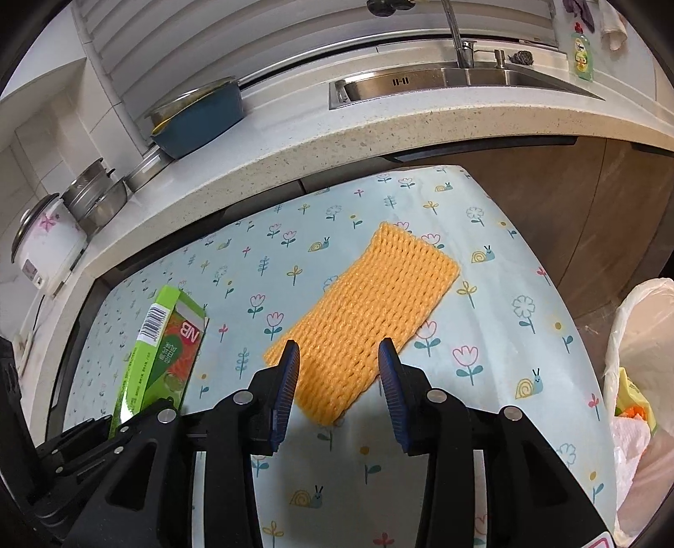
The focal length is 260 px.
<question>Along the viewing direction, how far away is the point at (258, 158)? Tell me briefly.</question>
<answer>Along the camera's viewing axis, the point at (258, 158) is 10.1 inches out.</answer>
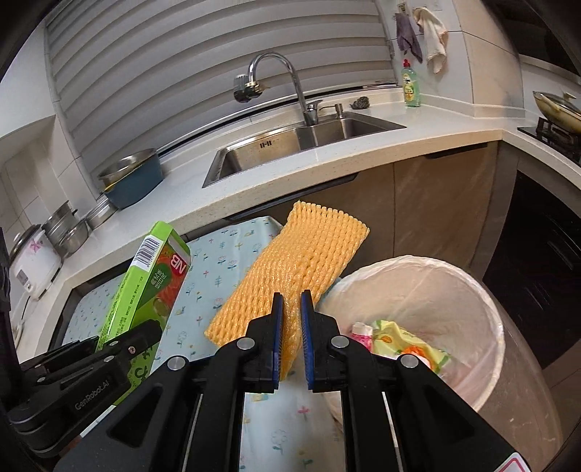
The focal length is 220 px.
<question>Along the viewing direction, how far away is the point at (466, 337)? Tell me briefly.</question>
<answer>Along the camera's viewing axis, the point at (466, 337) is 9.5 inches out.</answer>
